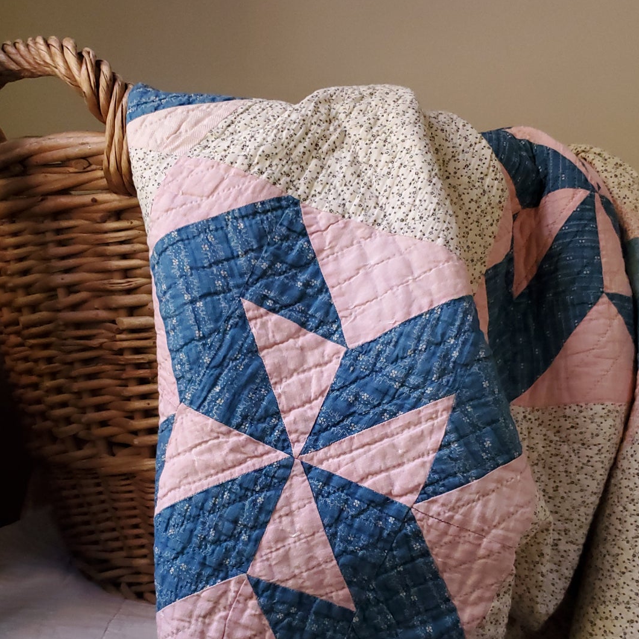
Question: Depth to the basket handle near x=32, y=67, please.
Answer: about 67 centimetres

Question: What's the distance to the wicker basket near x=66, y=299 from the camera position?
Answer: about 67 centimetres

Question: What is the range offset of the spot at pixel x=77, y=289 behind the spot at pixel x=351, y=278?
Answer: about 12 centimetres

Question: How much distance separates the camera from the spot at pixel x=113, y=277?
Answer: about 66 centimetres

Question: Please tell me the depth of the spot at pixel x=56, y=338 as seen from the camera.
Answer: about 69 centimetres

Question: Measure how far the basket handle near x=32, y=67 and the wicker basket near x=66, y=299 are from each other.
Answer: about 18 centimetres

